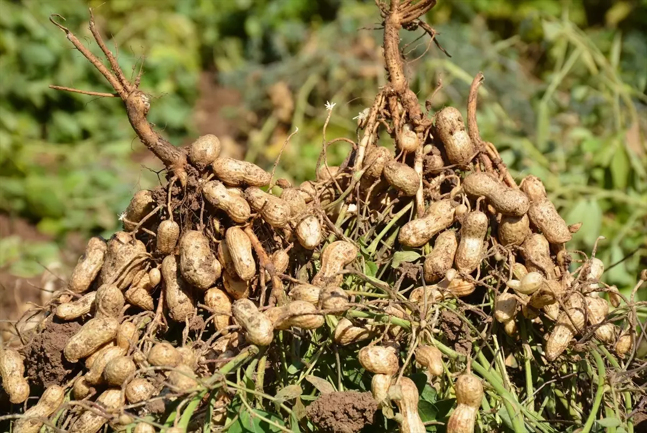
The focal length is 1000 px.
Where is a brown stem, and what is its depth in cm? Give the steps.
Location: (129, 100)
Edge pixels: (57, 14), (185, 184)
Size in pixels = sqrt((185 - 57)**2 + (184 - 14)**2) = 213 px
Actual size ~ 11.6 cm
Distance from the camera = focal length * actual size / size in pixels = 1000 * 11.6 / 213 = 54.5 cm
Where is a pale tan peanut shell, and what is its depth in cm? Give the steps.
Location: (565, 326)
Edge pixels: (549, 360), (581, 295)
Size in pixels = sqrt((581 - 549)**2 + (360 - 295)**2) = 72 px
Actual size ~ 3.8 cm
Distance from the camera = focal length * actual size / size in pixels = 1000 * 3.8 / 72 = 52.8 cm
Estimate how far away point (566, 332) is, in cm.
51.8
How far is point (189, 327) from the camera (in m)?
0.533
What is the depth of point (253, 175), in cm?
54.0
